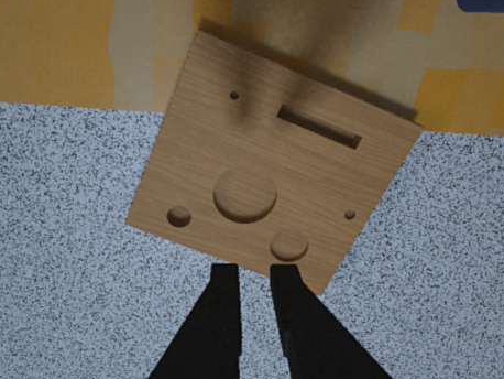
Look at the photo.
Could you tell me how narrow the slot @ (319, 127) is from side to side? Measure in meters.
around 0.008 m
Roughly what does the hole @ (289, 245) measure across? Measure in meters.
around 0.024 m
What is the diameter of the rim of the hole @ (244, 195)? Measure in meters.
around 0.038 m
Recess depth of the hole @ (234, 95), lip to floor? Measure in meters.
around 0.004 m
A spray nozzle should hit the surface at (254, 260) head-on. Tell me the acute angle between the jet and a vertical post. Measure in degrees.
around 0 degrees
